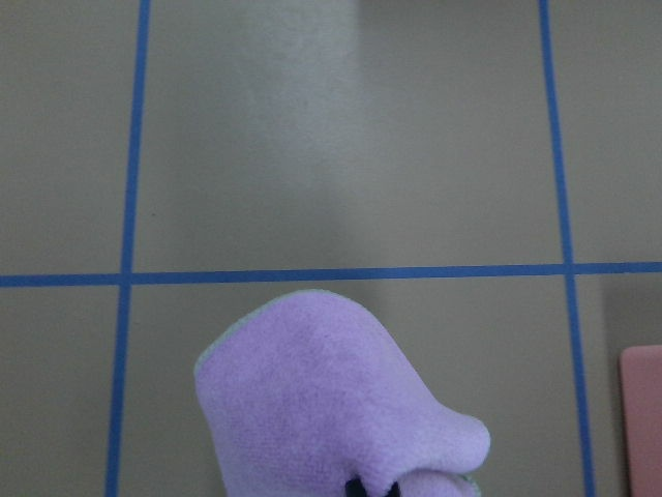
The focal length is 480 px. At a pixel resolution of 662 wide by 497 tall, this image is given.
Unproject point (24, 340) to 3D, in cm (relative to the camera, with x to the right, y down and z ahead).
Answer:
(-25.7, 7.8, 39.7)

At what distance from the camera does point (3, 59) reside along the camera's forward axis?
1.445 feet

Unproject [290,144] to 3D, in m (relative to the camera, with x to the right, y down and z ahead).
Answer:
(-0.039, -0.096, 0.446)

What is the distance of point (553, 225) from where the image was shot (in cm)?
45.1

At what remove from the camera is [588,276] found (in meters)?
0.445

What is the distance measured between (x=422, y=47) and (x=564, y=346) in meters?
0.314

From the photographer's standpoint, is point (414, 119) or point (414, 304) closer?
point (414, 304)

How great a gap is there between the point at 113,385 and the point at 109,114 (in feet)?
0.792

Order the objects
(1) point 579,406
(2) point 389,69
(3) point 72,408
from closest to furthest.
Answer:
1. (3) point 72,408
2. (1) point 579,406
3. (2) point 389,69

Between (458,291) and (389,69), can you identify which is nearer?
(458,291)

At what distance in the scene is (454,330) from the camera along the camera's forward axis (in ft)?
1.403

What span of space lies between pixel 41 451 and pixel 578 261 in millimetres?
494

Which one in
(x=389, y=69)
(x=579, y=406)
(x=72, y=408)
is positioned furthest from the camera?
(x=389, y=69)

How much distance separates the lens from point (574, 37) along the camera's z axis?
48.7cm

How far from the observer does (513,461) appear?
1.354 feet

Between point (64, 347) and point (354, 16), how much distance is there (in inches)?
15.90

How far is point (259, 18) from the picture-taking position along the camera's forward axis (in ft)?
1.527

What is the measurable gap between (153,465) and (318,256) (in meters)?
0.220

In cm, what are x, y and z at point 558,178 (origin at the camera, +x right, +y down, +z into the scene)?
(21.7, -6.6, 45.9)

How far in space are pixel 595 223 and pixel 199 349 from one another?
15.08 inches

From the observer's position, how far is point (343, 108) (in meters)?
0.455

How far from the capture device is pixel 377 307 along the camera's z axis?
1.399 ft
